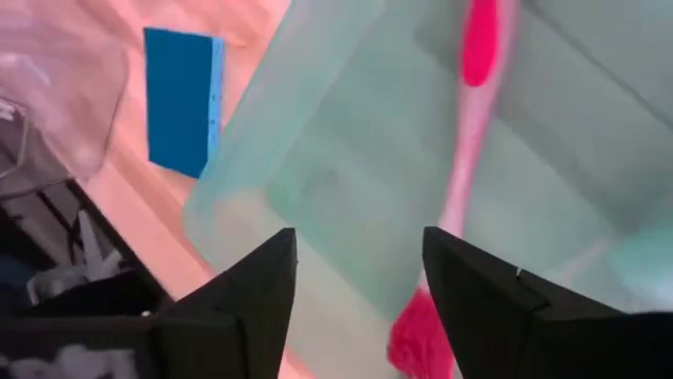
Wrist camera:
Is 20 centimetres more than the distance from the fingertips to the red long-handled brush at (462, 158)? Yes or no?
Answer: yes
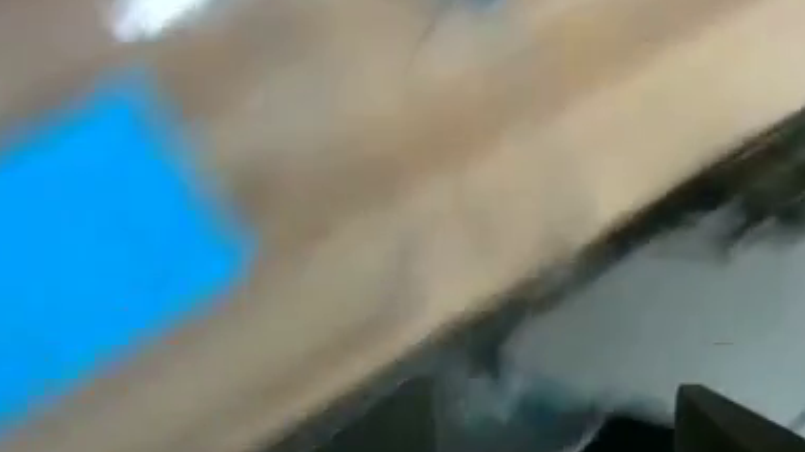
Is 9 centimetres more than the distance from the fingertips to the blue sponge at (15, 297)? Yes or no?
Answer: no
